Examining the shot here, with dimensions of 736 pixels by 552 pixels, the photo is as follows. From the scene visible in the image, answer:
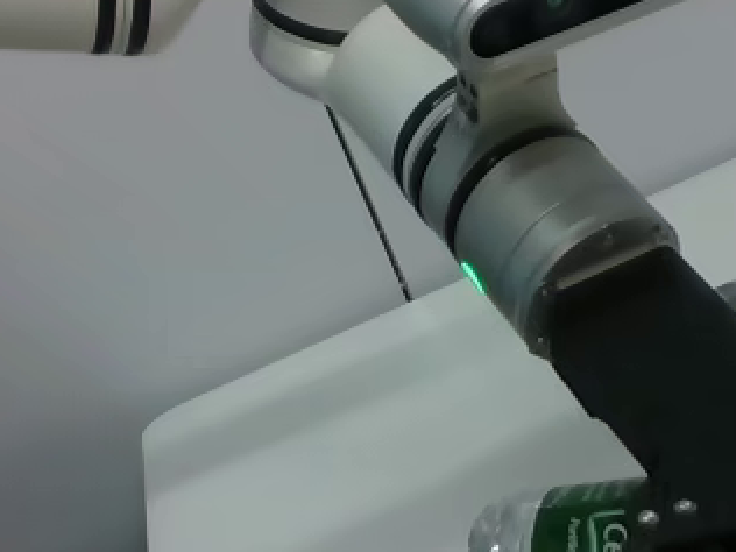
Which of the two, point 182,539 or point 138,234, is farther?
point 138,234

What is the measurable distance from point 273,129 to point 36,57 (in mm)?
142

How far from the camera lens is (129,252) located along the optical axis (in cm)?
87.1

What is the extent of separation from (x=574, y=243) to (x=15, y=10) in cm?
20.9

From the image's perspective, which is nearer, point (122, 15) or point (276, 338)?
point (122, 15)

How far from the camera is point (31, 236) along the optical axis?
85.6 centimetres

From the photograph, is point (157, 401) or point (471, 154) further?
point (157, 401)

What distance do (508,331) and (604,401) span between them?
1.316 feet

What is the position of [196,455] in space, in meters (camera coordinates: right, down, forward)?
(-0.097, 0.102, 0.805)

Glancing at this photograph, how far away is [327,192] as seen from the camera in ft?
2.922

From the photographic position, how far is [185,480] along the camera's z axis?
777 mm

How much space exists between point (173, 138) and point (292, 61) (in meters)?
0.333

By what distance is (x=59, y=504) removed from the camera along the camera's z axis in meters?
0.901

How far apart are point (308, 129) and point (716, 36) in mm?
271

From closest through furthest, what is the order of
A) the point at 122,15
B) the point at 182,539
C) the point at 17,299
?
the point at 122,15, the point at 182,539, the point at 17,299

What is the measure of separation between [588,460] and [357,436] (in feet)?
0.537

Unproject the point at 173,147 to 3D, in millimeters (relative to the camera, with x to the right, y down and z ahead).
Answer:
(-116, -76, 862)

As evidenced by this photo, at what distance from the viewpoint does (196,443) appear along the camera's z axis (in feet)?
2.693

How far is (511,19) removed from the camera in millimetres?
388

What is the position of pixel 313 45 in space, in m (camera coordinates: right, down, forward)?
(-0.020, -0.086, 0.533)

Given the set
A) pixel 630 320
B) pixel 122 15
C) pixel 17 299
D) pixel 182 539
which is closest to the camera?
pixel 630 320

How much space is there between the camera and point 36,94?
837 mm

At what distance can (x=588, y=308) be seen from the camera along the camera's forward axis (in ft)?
1.369
